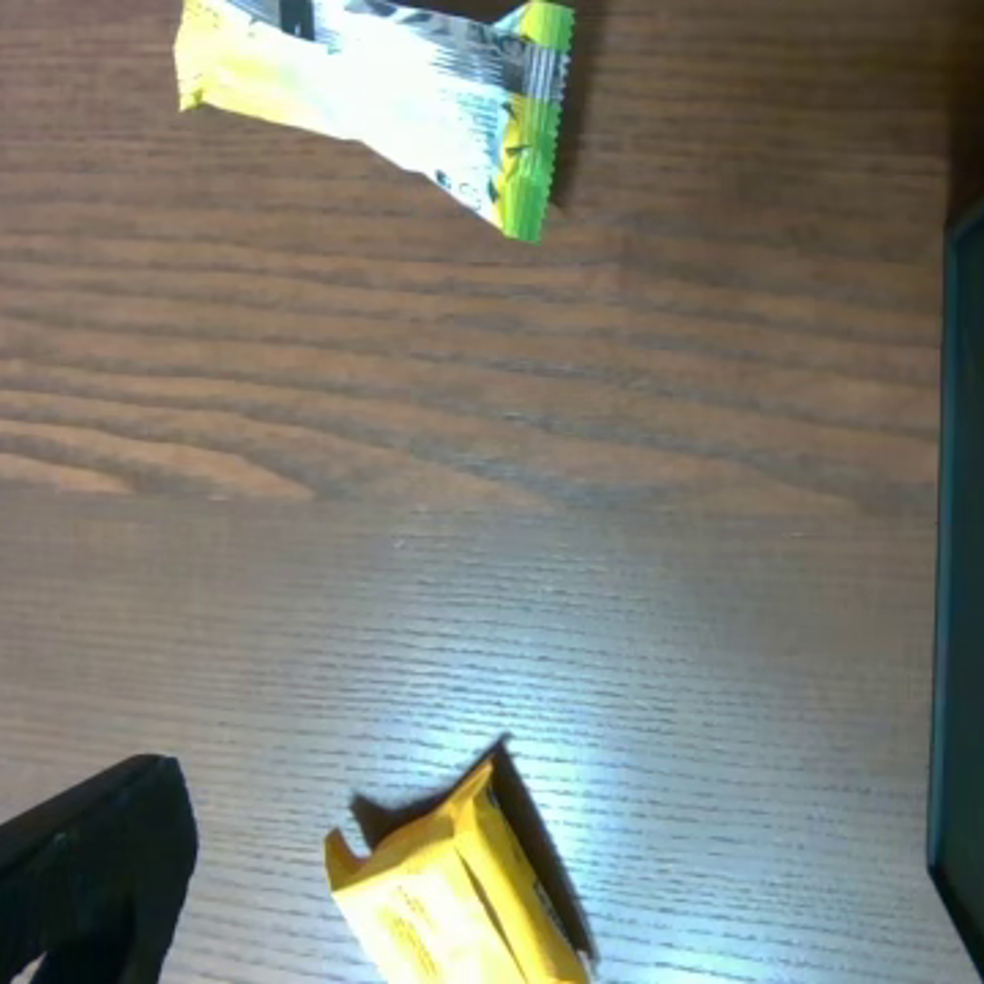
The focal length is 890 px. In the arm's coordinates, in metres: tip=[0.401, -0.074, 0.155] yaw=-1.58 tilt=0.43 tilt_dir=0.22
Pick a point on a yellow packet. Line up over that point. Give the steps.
Yellow packet: pixel (449, 911)
Where the gripper would land: (647, 583)
Error right in the image ≈ -0.052 m
Error up in the image ≈ -0.089 m
Image right, in the arm's axes = (cos(yaw), sin(yaw)) = (cos(-1.58), sin(-1.58)) = (-0.009, -1.000)
Image up, in the arm's axes = (-sin(yaw), cos(yaw)) = (1.000, -0.009)
Move = error right × image right + error up × image up = -0.052 × (-0.009, -1.000) + (-0.089) × (1.000, -0.009) = (-0.089, 0.053) m
Target = tip + move = (0.401, -0.074) + (-0.089, 0.053) = (0.312, -0.021) m
Distance to move = √((-0.089)² + 0.053²) = 0.104 m
Lined up already (within 0.02 m)? 0.104 ≥ 0.02, so no
